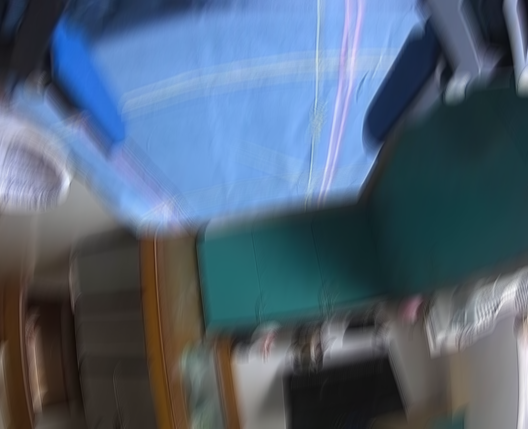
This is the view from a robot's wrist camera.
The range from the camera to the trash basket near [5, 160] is 45.9 cm.
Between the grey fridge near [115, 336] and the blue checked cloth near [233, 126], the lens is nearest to the blue checked cloth.
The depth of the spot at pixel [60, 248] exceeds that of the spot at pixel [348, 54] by 177.0 cm.
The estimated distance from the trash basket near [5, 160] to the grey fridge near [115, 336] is 171.0 cm.
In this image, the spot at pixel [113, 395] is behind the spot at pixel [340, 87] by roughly 125.2 cm.
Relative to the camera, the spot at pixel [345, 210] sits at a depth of 204.4 cm.
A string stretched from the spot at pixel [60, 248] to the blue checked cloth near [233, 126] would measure 241.9 cm.
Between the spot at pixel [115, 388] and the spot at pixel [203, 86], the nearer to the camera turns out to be the spot at pixel [203, 86].
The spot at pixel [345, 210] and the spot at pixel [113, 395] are 216.5 cm apart.
